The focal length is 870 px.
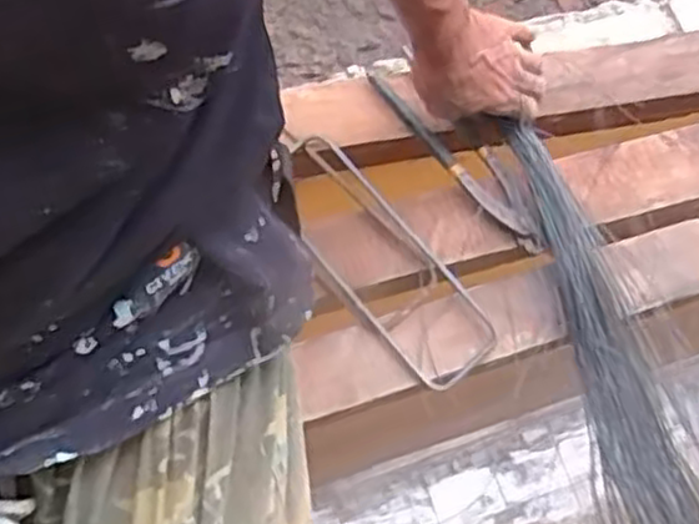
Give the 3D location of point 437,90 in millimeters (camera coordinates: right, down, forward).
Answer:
(71, -138, 684)

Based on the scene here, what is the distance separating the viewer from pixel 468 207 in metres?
0.753

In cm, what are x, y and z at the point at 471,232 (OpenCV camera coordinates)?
(10.5, -2.7, 74.9)

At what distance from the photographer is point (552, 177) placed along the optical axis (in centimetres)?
72.8

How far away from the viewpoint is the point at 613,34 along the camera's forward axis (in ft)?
3.891

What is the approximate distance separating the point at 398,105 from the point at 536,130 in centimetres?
12.5

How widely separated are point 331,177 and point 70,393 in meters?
0.364

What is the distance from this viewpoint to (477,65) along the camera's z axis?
0.669m

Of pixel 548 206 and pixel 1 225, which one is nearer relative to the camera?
pixel 1 225

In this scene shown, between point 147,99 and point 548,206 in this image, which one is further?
point 548,206

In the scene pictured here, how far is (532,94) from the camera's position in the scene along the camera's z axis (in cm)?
72.4

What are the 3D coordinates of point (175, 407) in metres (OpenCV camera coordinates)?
(-0.087, 0.071, 0.456)

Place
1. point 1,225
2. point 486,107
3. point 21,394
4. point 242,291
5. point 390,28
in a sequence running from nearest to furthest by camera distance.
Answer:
point 1,225 < point 21,394 < point 242,291 < point 486,107 < point 390,28

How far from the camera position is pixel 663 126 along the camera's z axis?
78.6 cm

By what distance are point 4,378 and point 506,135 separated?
0.471 metres

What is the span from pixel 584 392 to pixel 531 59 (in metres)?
0.278

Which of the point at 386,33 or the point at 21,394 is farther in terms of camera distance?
the point at 386,33

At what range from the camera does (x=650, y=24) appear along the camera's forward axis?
3.905 ft

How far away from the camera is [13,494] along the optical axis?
470mm

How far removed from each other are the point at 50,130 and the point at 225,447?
0.817 feet

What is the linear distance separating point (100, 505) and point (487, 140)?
0.448m

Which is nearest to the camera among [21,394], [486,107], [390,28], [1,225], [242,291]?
[1,225]

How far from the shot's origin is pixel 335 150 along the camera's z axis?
0.751m
